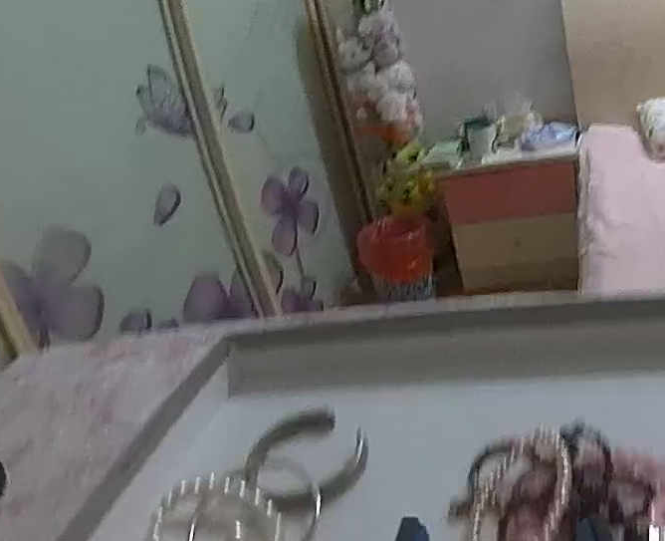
Q1. Give me the direct distance from the point at (504, 459) to the point at (434, 165). [feet]
A1. As the crow flies, the point at (504, 459) to the point at (434, 165) is 6.2 feet.

Q2. Give me the direct distance from the point at (31, 290) to the point at (457, 291). [feet]
A2. As the crow flies, the point at (31, 290) to the point at (457, 291) is 4.9 feet.

Q3. Give me the direct distance from the point at (393, 92) to the point at (532, 179). [feet]
A3. As the crow flies, the point at (393, 92) to the point at (532, 179) is 1.9 feet.

Q4. the point at (471, 401) or the point at (457, 291) nearer to camera
A4. Comparing the point at (471, 401) with the point at (457, 291), the nearer to the camera is the point at (471, 401).

Q5. I'm trying to figure out how much farther back the point at (393, 92) is than the point at (31, 290). Any idea in feet?
A5. Along the optical axis, the point at (393, 92) lies beyond the point at (31, 290) by 3.3 feet.

Q6. The point at (504, 459) or the point at (434, 165), farther from camera?
A6. For the point at (504, 459) versus the point at (434, 165), the deeper object is the point at (434, 165).

